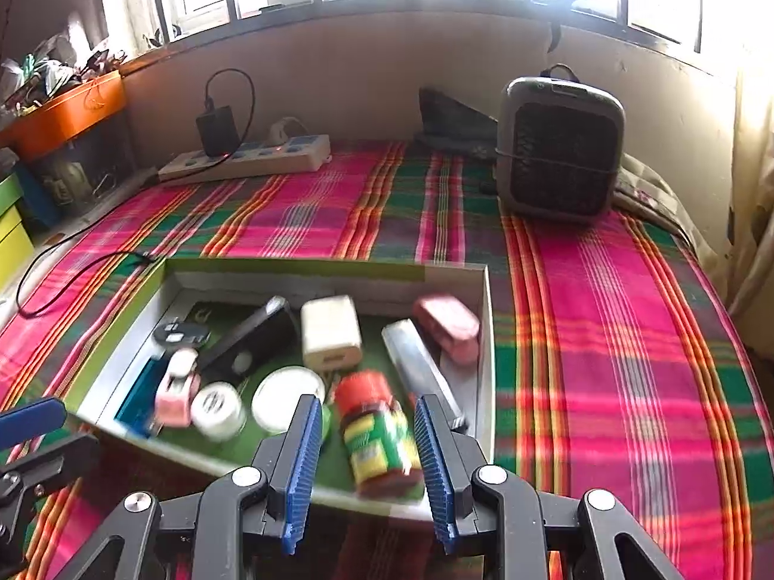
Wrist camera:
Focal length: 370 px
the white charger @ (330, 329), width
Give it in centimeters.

3.4 centimeters

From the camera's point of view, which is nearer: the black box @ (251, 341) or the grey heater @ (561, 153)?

The black box

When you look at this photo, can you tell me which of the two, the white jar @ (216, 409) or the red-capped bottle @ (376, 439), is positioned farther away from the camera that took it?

The white jar

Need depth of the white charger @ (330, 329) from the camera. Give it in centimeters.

20.9 centimeters

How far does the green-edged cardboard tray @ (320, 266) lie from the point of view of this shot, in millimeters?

238 millimeters

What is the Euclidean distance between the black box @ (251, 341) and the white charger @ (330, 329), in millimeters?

47 millimeters

